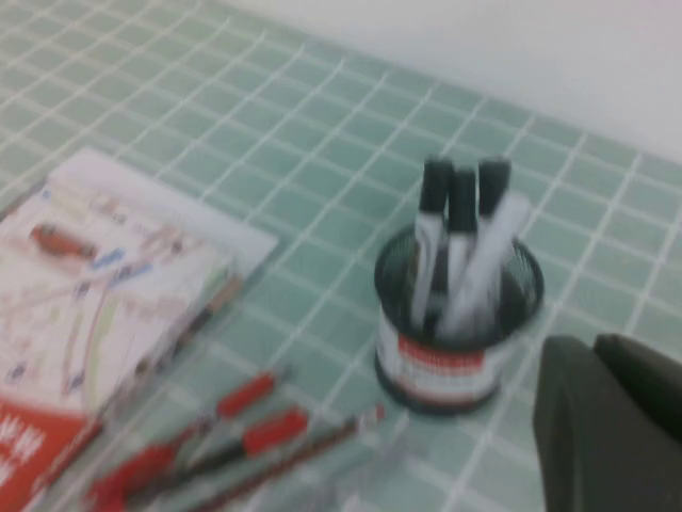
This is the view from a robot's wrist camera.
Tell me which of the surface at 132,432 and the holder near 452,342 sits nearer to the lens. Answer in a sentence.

Out of the surface at 132,432 and the holder near 452,342, closest to the camera is the holder near 452,342.

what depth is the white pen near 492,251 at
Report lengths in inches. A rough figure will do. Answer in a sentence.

In camera coordinates, the white pen near 492,251 has a depth of 14 inches.

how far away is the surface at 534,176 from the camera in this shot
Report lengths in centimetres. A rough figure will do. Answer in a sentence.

The distance between the lens and the surface at 534,176 is 56 centimetres.

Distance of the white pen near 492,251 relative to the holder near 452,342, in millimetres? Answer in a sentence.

Going straight from the holder near 452,342 to the white pen near 492,251 covers 54 millimetres.

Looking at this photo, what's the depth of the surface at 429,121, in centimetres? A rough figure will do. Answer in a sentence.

The range from the camera to the surface at 429,121 is 60 centimetres.

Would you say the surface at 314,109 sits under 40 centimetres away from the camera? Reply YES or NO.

NO

